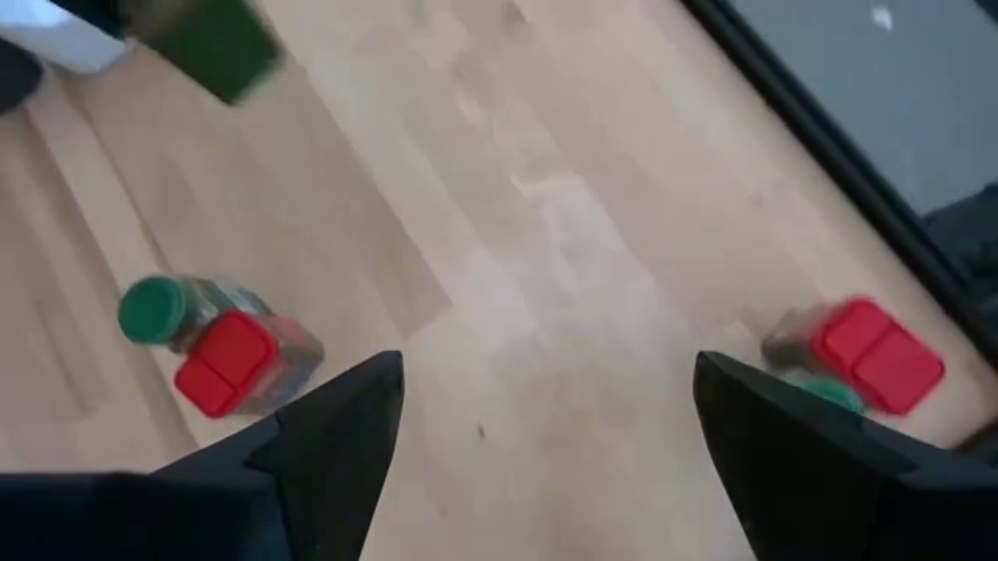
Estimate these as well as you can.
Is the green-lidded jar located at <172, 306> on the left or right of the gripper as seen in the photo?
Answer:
Left
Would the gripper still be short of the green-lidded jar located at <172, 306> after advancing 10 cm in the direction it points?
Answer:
Yes
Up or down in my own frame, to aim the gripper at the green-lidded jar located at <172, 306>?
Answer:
Down
